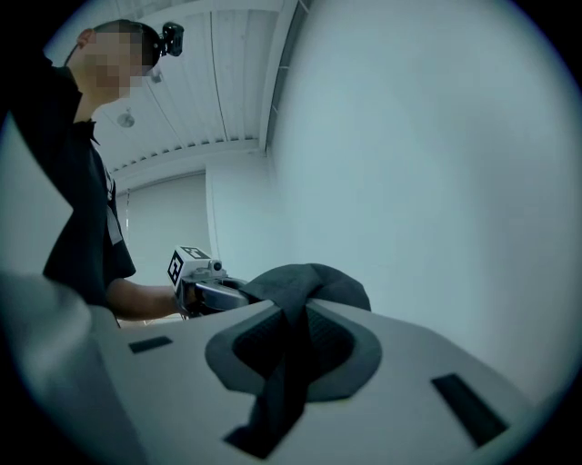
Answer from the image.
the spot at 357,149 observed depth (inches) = 18
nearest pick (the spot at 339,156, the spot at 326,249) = spot at 339,156
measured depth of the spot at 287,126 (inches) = 44
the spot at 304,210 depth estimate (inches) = 41
